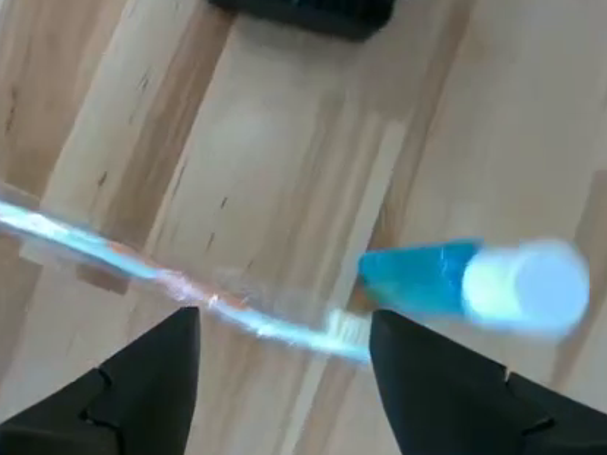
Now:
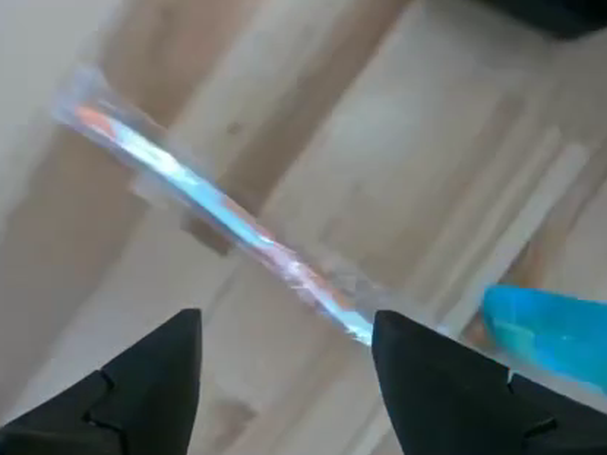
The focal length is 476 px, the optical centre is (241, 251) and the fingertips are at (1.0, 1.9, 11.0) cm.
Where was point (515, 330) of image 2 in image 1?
[390, 285]
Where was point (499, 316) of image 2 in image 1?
[375, 278]
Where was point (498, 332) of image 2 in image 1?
[377, 292]
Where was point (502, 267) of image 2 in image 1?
[366, 236]
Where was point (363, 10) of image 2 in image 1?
[189, 52]
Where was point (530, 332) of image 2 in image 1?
[399, 284]
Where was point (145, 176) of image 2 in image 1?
[31, 242]
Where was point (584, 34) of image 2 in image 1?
[372, 34]
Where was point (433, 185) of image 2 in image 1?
[288, 184]
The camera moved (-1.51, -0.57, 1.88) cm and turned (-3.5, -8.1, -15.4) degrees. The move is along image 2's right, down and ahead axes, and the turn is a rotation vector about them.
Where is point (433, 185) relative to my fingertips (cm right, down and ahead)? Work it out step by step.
In image 1: (288, 184)
Lens distortion: small
Corrected for the turn = (288, 184) rotated by (3.5, 8.1, 15.4) degrees = (378, 177)
Disparity in x = 378 - 433 = -55 px
Pixels from centre = 378 - 241 = 137 px
Depth = (focal length * move right - pixels from centre * move ahead) / disparity = (476 * (-1.51) - 137 * 1.88) / (-55) = (-718.76 - 257.56) / (-55) = -976.32 / (-55) = 17.8 cm
Right of the camera = (x - centre x) * depth / focal length = (433 - 241) * 17.8 / 476 = 7.2 cm
Down from the camera = (y - centre y) * depth / focal length = (185 - 251) * 17.8 / 476 = -2.5 cm
From the fingertips = (right, down, depth) - fingertips = (7.2, -2.5, 17.8) - (1.0, 1.9, 11.0) = (6.2, -4.4, 6.8) cm
Between the fingers? no
